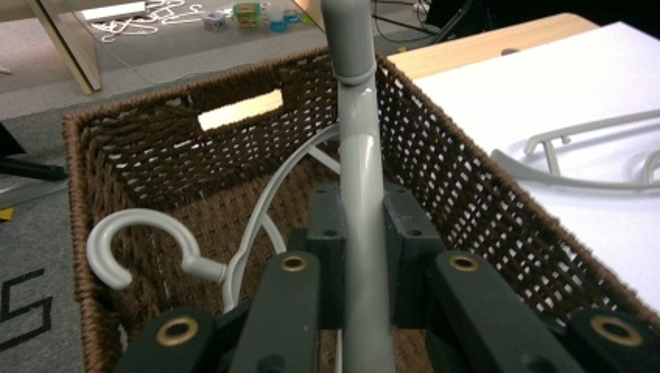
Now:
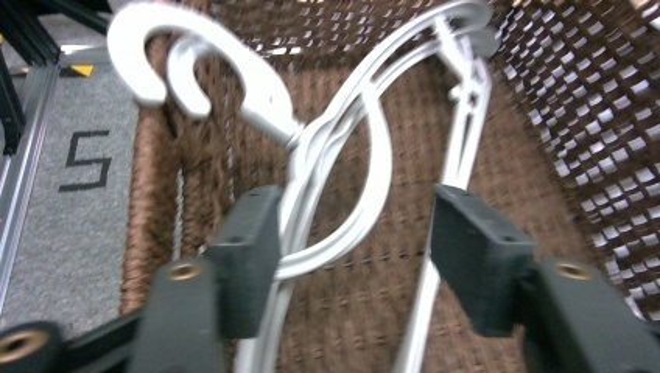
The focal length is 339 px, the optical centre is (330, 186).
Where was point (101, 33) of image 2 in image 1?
[16, 174]
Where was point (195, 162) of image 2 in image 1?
[133, 317]
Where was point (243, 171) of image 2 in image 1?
[180, 298]
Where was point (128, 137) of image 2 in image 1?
[66, 270]
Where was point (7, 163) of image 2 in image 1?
out of view
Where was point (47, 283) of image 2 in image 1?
out of view
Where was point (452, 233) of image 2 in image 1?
on the gripper
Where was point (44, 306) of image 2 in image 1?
out of view
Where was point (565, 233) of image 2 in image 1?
hidden
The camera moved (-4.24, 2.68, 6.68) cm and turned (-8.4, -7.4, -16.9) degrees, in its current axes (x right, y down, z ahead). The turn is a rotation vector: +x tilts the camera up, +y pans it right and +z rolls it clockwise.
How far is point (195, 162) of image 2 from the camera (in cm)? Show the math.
Match in image 1: (133, 317)
Lens distortion: small
With the camera's turn undone = (133, 317) rotated by (8.4, 7.4, 16.9) degrees = (173, 207)
Parallax in y = 207 - 162 = 45 px
Pixels from centre = 207 - 186 = 21 px
Depth = (focal length × move down - pixels from centre × move ahead) / parallax = (339 × 2.68 - 21 × 6.68) / 45 = (908.52 - 140.28) / 45 = 768.24 / 45 = 17.1 cm
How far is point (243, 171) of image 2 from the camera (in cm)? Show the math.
Match in image 1: (180, 298)
Lens distortion: small
With the camera's turn undone = (180, 298) rotated by (8.4, 7.4, 16.9) degrees = (216, 204)
Parallax in y = 204 - 171 = 33 px
Pixels from centre = 204 - 186 = 18 px
Depth = (focal length × move down - pixels from centre × move ahead) / parallax = (339 × 2.68 - 18 × 6.68) / 33 = (908.52 - 120.24) / 33 = 788.28 / 33 = 23.9 cm
